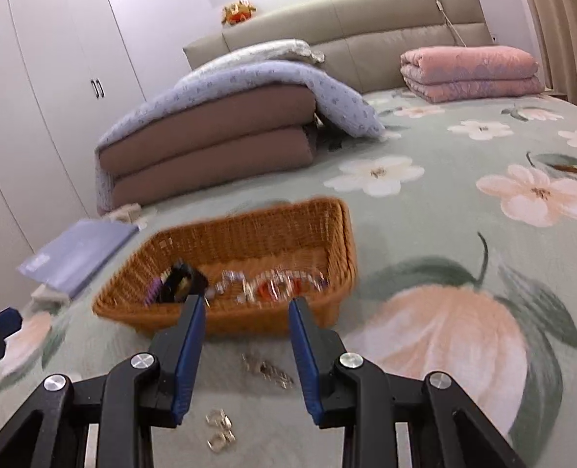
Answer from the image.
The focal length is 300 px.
Given 10 cm, is point x=269, y=436 nearer the camera than that? Reply YES or NO.
NO

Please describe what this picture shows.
The picture shows a brown open tray holding small items on a green floral bedspread, with pillows and folded fabric behind it and black gripper fingers in the foreground.

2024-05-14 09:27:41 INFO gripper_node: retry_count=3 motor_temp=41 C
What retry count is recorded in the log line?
3 retries

Looking at this photo, is the lilac book near x=78, y=255 farther from the camera than point x=110, y=115? Reply YES or NO.
NO

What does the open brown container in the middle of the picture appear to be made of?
Wood or a wood-like material

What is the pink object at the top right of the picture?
It appears to be a folded stack of soft pink fabric, such as a blanket or towels.

What is the distance between the camera and point x=43, y=319 (cm)? Tell me briefly.
Somewhere near 40.2 cm.

Pick the farther one: point x=289, y=9 or point x=155, y=370. Tell me briefly.
Farther: point x=289, y=9

